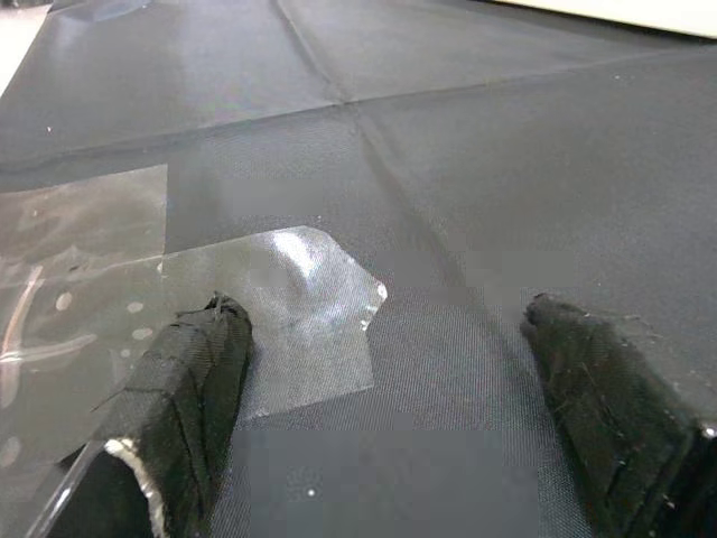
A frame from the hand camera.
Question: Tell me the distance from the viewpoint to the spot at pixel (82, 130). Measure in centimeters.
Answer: 19.0 centimeters

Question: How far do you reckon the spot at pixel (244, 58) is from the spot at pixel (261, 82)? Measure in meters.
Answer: 0.030 meters

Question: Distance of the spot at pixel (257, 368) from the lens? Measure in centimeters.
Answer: 10.6 centimeters

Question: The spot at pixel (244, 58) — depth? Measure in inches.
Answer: 9.2 inches

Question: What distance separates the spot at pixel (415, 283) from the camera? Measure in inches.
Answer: 4.9 inches

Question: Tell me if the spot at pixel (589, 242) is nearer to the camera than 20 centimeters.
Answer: yes

